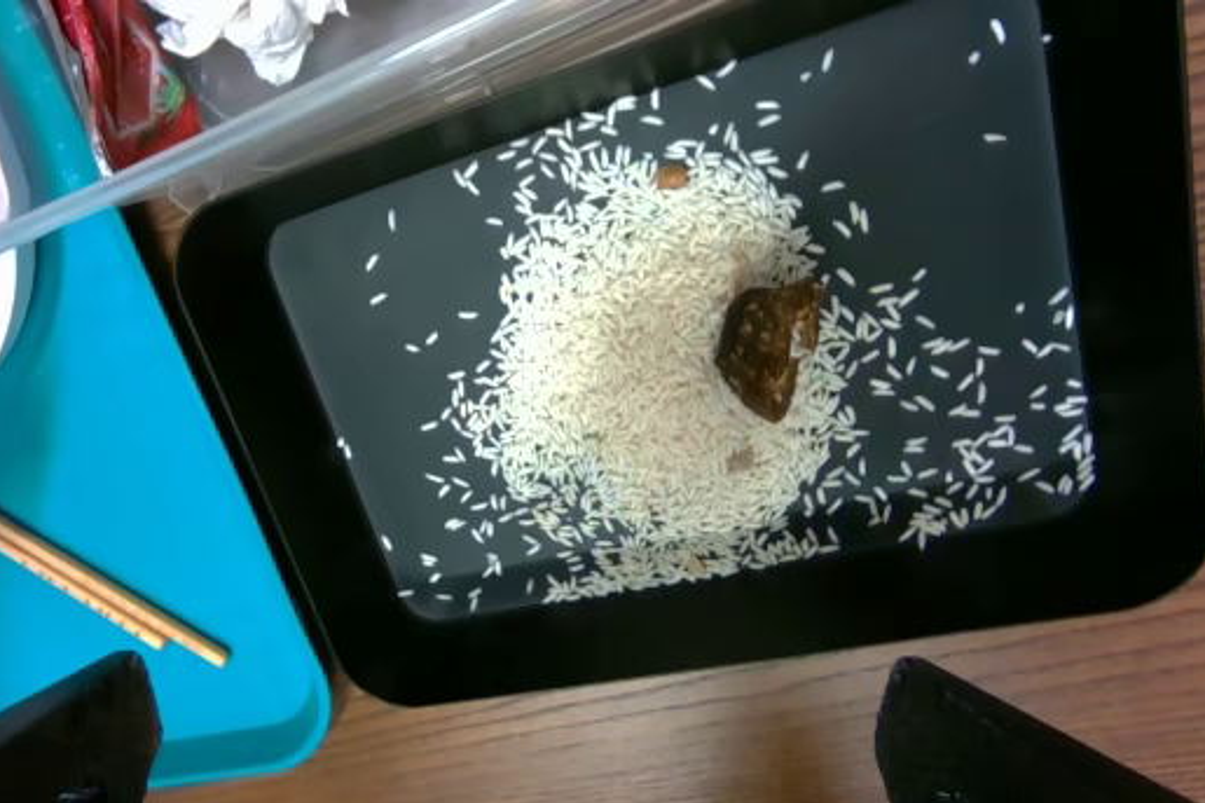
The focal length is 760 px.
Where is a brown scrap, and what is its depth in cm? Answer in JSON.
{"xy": [770, 324], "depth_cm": 21.7}
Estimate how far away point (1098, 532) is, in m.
0.24
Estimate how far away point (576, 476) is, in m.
0.28
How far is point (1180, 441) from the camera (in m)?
0.22
